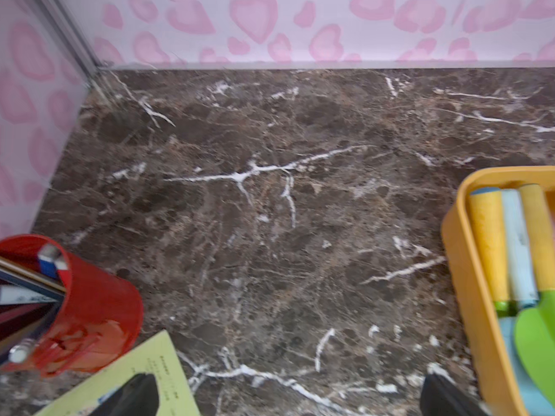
Aligning the TCP with the yellow-green booklet seen at (181,414) requires a shift to the left.
According to the wrist camera, the yellow-green booklet seen at (181,414) sits relative to the claw's center line at 18.1 cm down.
The lateral move that lines the hand up with the red pen cup seen at (99,323) is 16.0 cm left.
Seen from the camera, the red pen cup seen at (99,323) lies at a depth of 24.0 cm.
